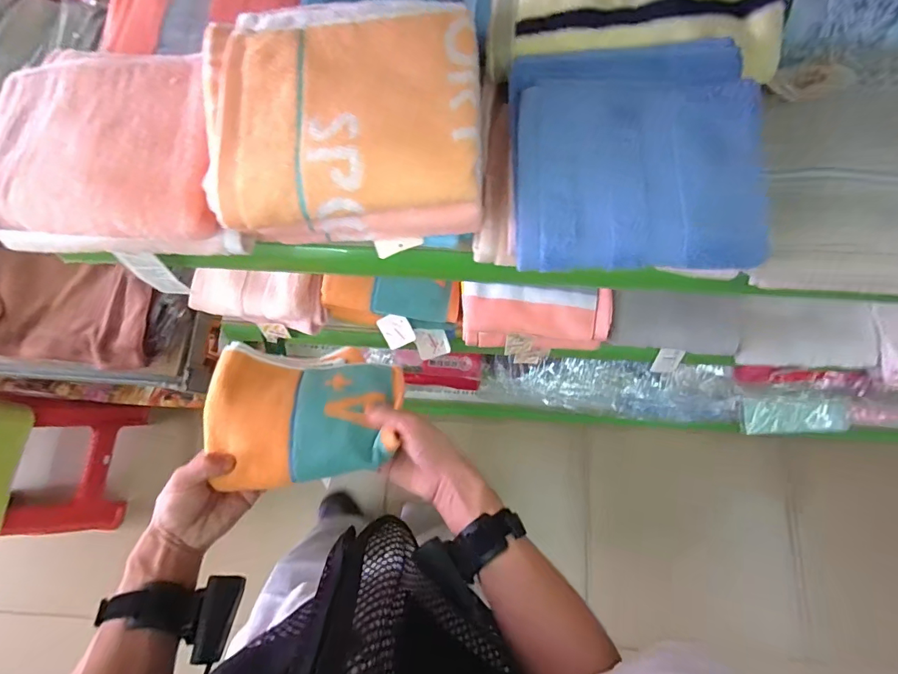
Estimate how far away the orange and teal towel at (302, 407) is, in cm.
48.9
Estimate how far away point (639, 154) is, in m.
0.313
